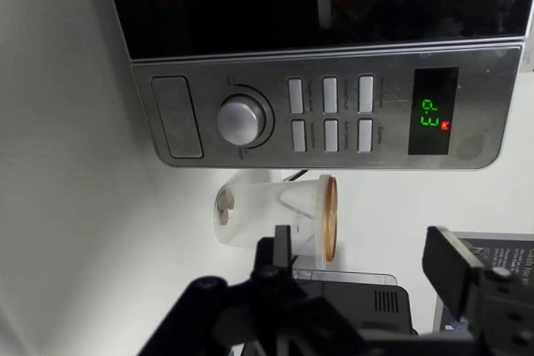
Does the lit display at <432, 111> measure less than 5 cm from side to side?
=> yes
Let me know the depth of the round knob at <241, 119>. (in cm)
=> 26.6
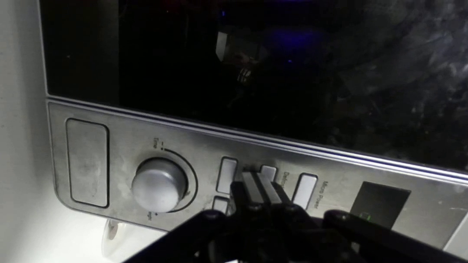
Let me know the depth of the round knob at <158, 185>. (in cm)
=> 18.7
